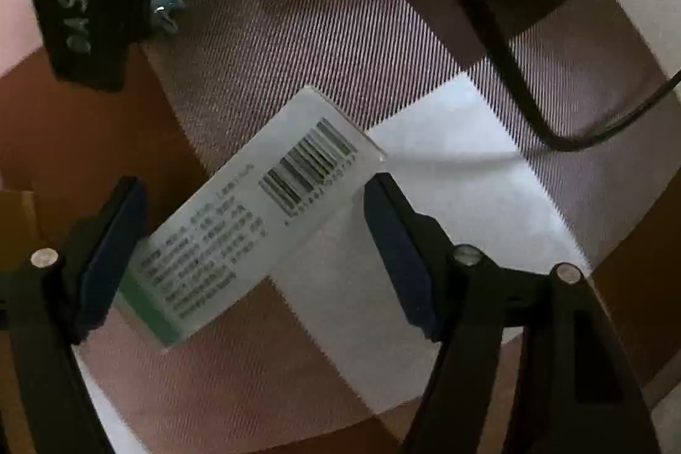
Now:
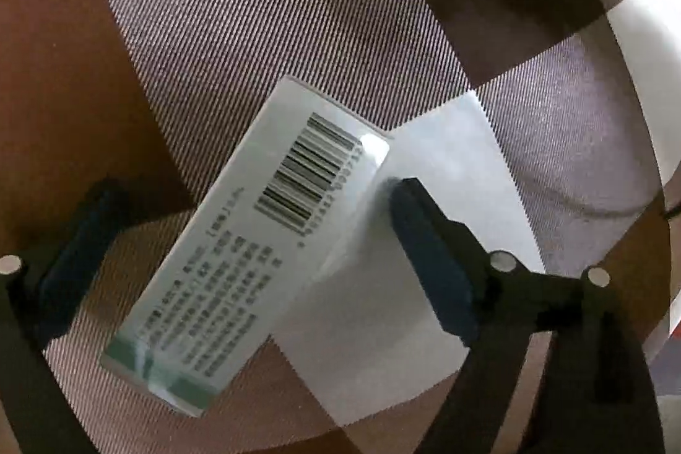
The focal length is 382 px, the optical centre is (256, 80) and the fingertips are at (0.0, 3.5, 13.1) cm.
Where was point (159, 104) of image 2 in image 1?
[189, 121]
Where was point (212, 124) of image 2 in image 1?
[233, 133]
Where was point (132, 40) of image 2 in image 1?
[166, 73]
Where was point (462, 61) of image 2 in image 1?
[448, 47]
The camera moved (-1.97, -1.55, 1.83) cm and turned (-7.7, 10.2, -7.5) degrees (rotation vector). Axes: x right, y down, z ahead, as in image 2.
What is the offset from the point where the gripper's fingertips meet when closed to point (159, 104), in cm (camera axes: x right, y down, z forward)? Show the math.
Same point in image 1: (189, 121)
Lens distortion: small
With the camera's turn undone = (189, 121) rotated by (7.7, -10.2, 7.5) degrees = (115, 56)
Parallax in y = 56 − 104 = -48 px
Pixels from centre = 56 − 80 = -24 px
Depth = (focal length × move down − pixels from centre × move ahead) ÷ parallax = (382 × (-1.55) − (-24) × 1.83) ÷ (-48) = (-592.1 − (-43.92)) ÷ (-48) = -548.18 ÷ (-48) = 11.4 cm
Right of the camera = (x − centre x) × depth ÷ focal length = (159 − 256) × 11.4 ÷ 382 = -2.9 cm
Down from the camera = (y − centre y) × depth ÷ focal length = (104 − 80) × 11.4 ÷ 382 = 0.7 cm
Offset = (right, down, depth) − fingertips = (-2.9, 0.7, 11.4) − (0.0, 3.5, 13.1) = (-2.9, -2.8, -1.7) cm
Would closing now pinch that exact spot? no
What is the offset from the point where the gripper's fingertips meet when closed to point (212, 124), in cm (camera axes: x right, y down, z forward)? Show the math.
Same point in image 1: (233, 133)
Lens distortion: small
With the camera's turn undone = (233, 133) rotated by (7.7, -10.2, 7.5) degrees = (160, 74)
Parallax in x = 160 − 212 = -52 px
Pixels from centre = 160 − 256 = -96 px
Depth = (focal length × move right − pixels from centre × move ahead) ÷ parallax = (382 × (-1.97) − (-96) × 1.83) ÷ (-52) = (-752.54 − (-175.68)) ÷ (-52) = -576.86 ÷ (-52) = 11.1 cm
Right of the camera = (x − centre x) × depth ÷ focal length = (212 − 256) × 11.1 ÷ 382 = -1.3 cm
Down from the camera = (y − centre y) × depth ÷ focal length = (124 − 80) × 11.1 ÷ 382 = 1.3 cm
Offset = (right, down, depth) − fingertips = (-1.3, 1.3, 11.1) − (0.0, 3.5, 13.1) = (-1.3, -2.2, -2.0) cm
Would closing now pinch that exact spot? no
